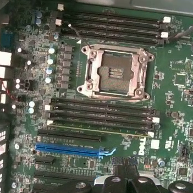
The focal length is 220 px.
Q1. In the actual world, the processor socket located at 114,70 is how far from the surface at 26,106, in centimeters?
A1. approx. 14 cm

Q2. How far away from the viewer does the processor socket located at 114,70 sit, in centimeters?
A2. approx. 30 cm

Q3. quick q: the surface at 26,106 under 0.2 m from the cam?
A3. nope

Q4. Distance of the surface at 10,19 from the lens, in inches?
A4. approx. 12 in

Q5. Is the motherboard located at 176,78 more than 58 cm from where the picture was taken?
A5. nope

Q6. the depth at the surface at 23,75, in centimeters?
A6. approx. 32 cm

